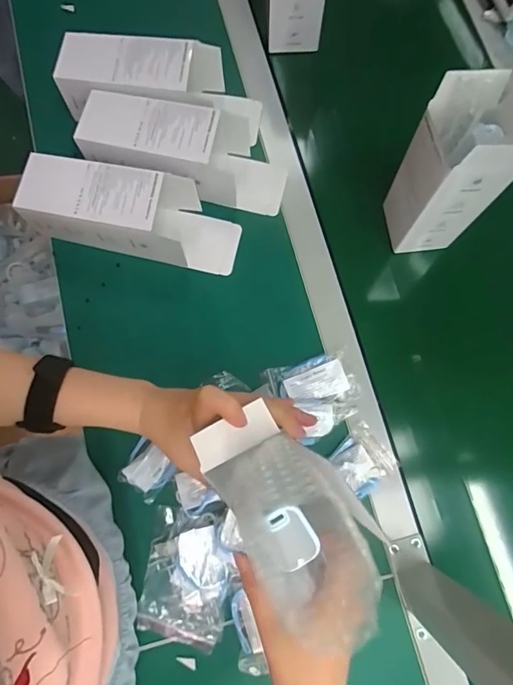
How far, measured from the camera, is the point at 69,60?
0.534 metres

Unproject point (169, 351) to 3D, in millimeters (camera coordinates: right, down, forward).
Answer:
(-108, 12, 540)

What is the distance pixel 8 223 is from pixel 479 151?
46.73 inches

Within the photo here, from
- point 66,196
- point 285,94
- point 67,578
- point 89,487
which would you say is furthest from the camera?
point 285,94

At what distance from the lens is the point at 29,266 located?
1137 mm

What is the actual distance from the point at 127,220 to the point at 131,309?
108 millimetres

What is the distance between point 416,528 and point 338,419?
0.471 ft

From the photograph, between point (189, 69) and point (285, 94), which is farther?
point (285, 94)

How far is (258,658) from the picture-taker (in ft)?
1.432

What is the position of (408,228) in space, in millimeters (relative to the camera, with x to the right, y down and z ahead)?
(177, -133, 501)

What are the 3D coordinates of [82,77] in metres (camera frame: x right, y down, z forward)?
(-0.207, -0.316, 0.523)

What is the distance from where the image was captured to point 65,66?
53.0 cm

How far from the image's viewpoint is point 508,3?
23.67 inches

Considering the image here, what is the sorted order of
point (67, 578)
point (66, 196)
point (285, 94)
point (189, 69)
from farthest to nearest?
point (285, 94)
point (189, 69)
point (66, 196)
point (67, 578)

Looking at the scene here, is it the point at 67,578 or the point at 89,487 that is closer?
the point at 67,578

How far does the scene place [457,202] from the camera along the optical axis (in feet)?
1.467

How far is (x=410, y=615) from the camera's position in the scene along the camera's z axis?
1.460ft

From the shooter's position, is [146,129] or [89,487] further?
[146,129]

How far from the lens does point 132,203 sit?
1.616 feet

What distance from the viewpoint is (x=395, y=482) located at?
1.592ft

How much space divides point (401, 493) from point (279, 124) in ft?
2.092

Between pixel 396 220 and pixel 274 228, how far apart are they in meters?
0.151

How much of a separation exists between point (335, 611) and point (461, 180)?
381mm
